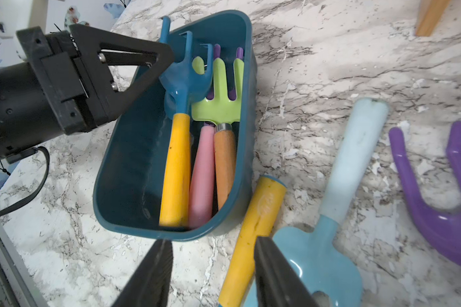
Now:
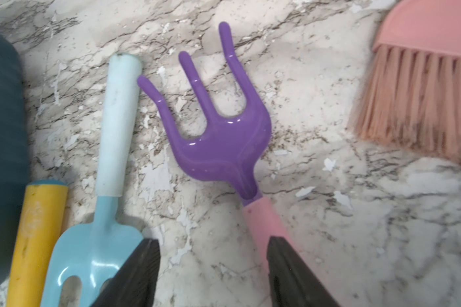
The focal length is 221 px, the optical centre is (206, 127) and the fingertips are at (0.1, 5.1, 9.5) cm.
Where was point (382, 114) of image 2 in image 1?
out of view
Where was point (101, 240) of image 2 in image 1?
[319, 256]
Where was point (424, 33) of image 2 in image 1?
out of view
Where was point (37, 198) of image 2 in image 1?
[271, 190]
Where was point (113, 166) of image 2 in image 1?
[346, 198]
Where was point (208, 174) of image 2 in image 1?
[458, 257]
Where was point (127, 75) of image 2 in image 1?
[377, 121]
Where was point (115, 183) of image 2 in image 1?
[344, 213]
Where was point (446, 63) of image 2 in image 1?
out of view
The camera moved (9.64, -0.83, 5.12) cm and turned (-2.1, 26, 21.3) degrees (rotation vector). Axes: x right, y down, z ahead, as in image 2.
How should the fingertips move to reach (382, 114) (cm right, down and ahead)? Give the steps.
In image 1: out of view, so can't triangulate
Depth ≈ 13.1 cm
Right of the camera = (x − centre x) × depth / focal length = (382 − 206) × 13.1 / 221 = 10.4 cm
Down from the camera = (y − centre y) × depth / focal length = (114 − 127) × 13.1 / 221 = -0.8 cm
Offset = (right, down, depth) − fingertips = (10.4, -0.8, 13.1) − (0.1, 5.1, 9.5) = (10.3, -5.9, 3.6) cm
Between the fingers? no
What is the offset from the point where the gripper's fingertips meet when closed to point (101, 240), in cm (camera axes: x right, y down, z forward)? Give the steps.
In image 1: (319, 256)
Lens distortion: small
With the camera's turn undone = (319, 256) rotated by (2.1, -26, -21.3) degrees = (242, 203)
Disparity in x = 242 − 101 = 141 px
Pixels from centre = 242 − 206 = 36 px
Depth = (focal length × move right − pixels from centre × move ahead) / disparity = (221 × 9.64 − 36 × 5.12) / 141 = (2130.44 − 184.32) / 141 = 1946.12 / 141 = 13.8 cm
Right of the camera ≈ -6.6 cm
Down from the camera ≈ 6.6 cm
Offset = (right, down, depth) − fingertips = (-6.6, 6.6, 13.8) − (0.1, 5.1, 9.5) = (-6.7, 1.5, 4.3) cm
Between the fingers? no
